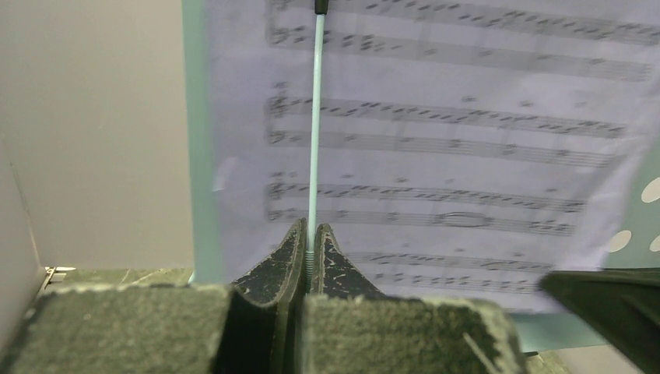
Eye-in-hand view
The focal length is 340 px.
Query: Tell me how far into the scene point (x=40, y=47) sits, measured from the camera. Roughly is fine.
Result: approx. 20 inches
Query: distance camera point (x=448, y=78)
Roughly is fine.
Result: approx. 6 inches
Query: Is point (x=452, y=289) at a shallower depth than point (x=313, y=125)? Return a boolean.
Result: false
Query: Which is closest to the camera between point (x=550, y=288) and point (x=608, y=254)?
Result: point (x=550, y=288)
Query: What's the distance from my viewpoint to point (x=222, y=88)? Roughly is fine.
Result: approx. 6 inches
